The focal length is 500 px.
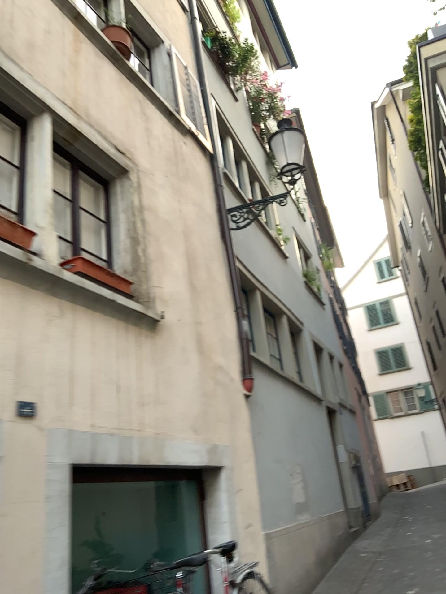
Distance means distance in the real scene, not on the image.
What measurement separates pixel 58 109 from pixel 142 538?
135 inches

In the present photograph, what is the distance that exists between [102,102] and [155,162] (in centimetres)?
83

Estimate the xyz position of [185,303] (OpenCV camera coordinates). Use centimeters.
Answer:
(-34, 8, 449)

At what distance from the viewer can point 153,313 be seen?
387 cm

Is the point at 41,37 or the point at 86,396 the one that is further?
the point at 41,37

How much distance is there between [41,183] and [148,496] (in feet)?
8.88

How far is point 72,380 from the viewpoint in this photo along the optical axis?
9.71ft

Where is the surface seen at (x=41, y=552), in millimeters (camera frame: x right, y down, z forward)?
(-884, 1248, 2420)

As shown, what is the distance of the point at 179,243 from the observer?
4773mm

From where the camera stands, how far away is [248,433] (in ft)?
15.9

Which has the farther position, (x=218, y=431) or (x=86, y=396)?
(x=218, y=431)

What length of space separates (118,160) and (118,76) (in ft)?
3.52

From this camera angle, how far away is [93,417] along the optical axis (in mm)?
3047

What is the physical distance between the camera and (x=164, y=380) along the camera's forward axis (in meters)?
3.84

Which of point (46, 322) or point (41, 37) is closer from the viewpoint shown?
point (46, 322)

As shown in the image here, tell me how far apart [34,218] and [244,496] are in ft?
9.41

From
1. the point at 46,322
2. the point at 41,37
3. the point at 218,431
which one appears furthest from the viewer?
the point at 218,431

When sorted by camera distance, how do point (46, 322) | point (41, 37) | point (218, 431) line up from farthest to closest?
point (218, 431) → point (41, 37) → point (46, 322)

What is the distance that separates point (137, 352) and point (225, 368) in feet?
4.64

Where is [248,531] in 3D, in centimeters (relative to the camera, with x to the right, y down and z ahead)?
(21, 200, 422)

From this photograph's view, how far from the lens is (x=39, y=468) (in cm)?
256

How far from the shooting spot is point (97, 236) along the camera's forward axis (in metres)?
4.03

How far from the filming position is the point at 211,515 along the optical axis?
410 centimetres
